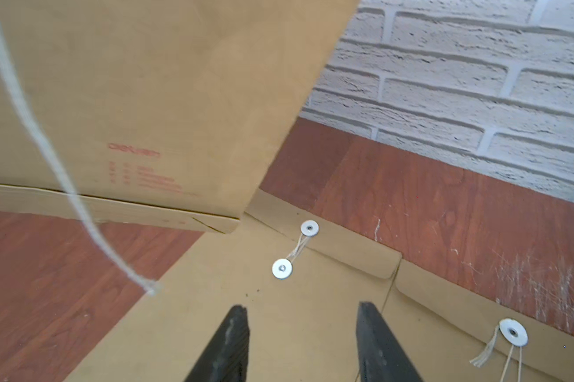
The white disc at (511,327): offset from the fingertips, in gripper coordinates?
right 20.4 centimeters, then down 18.9 centimeters, then forward 13.0 centimeters
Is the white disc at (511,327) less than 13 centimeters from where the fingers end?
nope
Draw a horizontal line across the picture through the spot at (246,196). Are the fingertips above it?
nope
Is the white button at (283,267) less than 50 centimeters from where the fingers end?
yep
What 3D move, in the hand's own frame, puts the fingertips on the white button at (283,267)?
left 2.8 centimeters, then down 18.1 centimeters, then forward 19.5 centimeters
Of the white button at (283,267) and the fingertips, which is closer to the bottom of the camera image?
the fingertips
